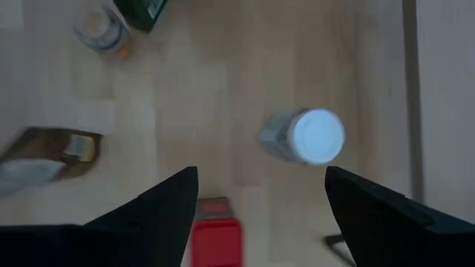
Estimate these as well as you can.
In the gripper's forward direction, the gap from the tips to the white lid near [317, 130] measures 9.3 cm.
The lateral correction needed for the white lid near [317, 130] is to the right.
